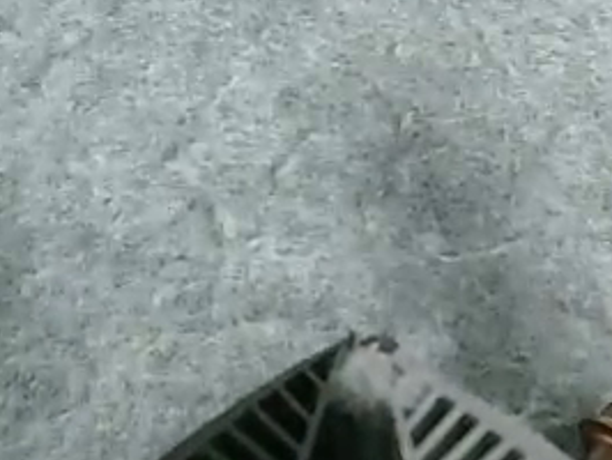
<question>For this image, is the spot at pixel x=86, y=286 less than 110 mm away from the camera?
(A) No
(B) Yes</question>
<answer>A</answer>
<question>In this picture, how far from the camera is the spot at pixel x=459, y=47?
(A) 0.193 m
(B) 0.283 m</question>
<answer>B</answer>
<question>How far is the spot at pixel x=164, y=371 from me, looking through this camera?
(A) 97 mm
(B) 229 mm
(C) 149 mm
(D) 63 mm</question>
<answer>B</answer>
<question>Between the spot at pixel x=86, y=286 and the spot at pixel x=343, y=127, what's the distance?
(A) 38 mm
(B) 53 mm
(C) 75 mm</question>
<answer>C</answer>
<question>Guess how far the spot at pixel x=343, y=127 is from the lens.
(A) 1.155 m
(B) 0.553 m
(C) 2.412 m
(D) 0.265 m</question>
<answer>D</answer>
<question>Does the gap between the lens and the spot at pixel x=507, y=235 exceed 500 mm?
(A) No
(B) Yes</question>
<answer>A</answer>
